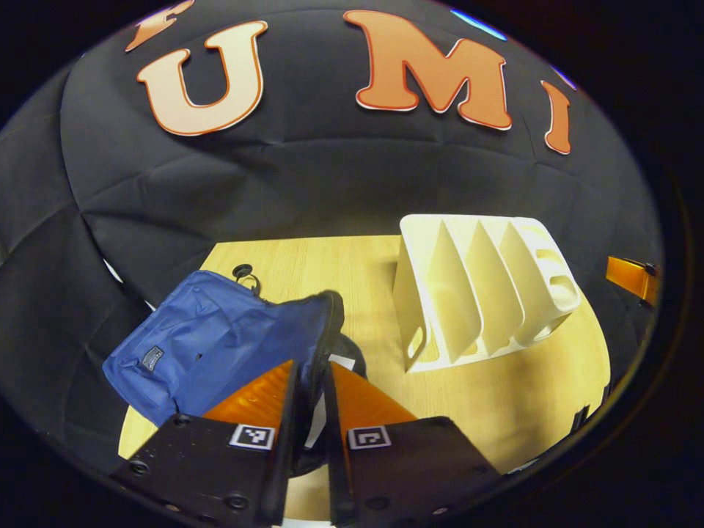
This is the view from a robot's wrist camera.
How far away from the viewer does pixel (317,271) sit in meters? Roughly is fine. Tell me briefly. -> Looks like 0.59 meters.
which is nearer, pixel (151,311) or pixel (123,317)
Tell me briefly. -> Pixel (123,317) is nearer.
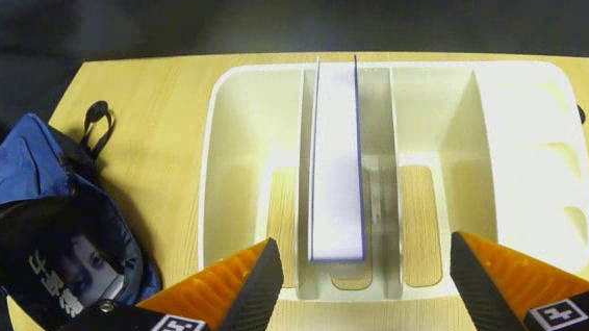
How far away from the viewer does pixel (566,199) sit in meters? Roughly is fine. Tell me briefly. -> Looks like 0.23 meters.
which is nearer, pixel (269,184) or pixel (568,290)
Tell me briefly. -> Pixel (568,290) is nearer.
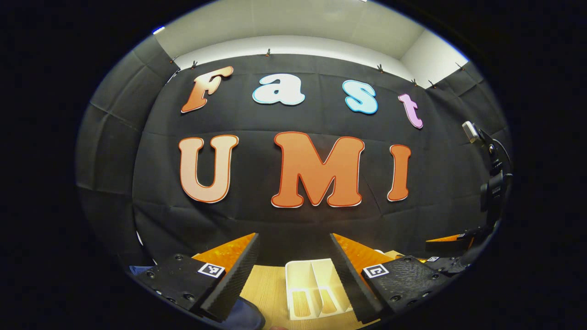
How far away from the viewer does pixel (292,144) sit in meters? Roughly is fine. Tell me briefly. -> Looks like 0.57 meters.
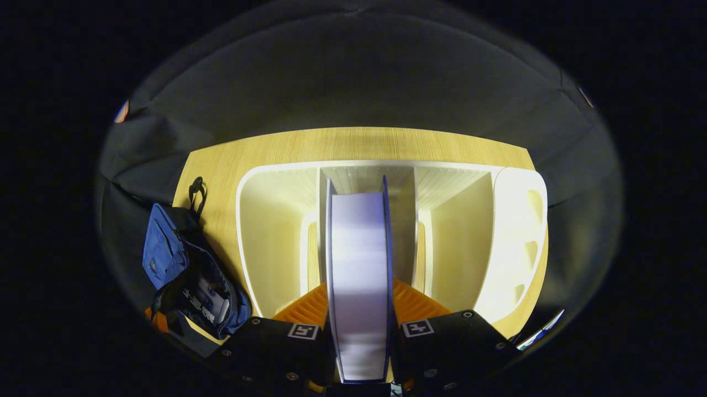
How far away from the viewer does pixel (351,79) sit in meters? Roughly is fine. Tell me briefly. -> Looks like 0.21 meters.
